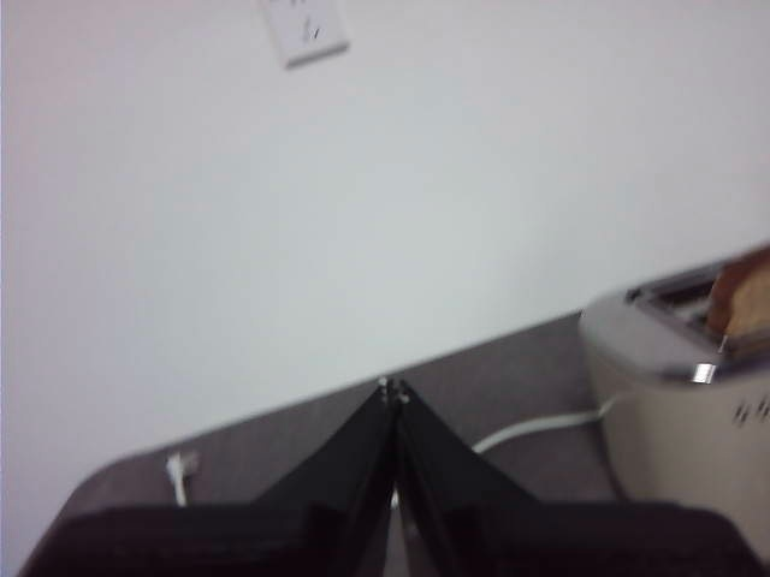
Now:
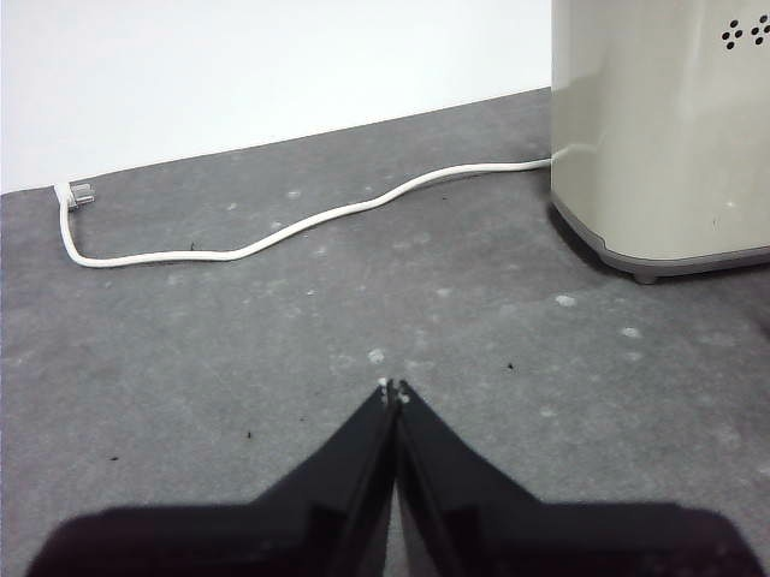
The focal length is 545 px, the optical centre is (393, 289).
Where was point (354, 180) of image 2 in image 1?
hidden
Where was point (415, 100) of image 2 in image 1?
[465, 333]
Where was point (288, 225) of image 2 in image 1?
hidden
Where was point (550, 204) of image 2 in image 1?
[610, 473]
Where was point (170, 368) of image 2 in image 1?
out of view
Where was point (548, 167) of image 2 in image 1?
[598, 422]
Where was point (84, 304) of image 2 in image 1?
out of view
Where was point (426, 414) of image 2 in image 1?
on the gripper
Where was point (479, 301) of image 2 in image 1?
out of view
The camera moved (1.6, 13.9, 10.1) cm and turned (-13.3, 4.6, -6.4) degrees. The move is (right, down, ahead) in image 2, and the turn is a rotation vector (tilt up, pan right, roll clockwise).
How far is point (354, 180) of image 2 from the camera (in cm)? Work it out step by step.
Match in image 1: hidden, so can't triangulate
Estimated depth ≈ 57.5 cm
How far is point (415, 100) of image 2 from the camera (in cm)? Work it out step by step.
Match in image 1: (465, 333)
Lens distortion: small
Corrected for the turn = (465, 333) rotated by (13.3, -4.6, 6.4) degrees = (423, 211)
Disparity in y = 211 - 100 = 111 px
Pixels from centre = 211 - 289 = -78 px
Depth = (focal length · move down - pixels from centre · move ahead) / disparity = (545 · 13.9 - (-78) · 10.1) / 111 = (7575.5 - (-787.8)) / 111 = 8363.3 / 111 = 75.3 cm
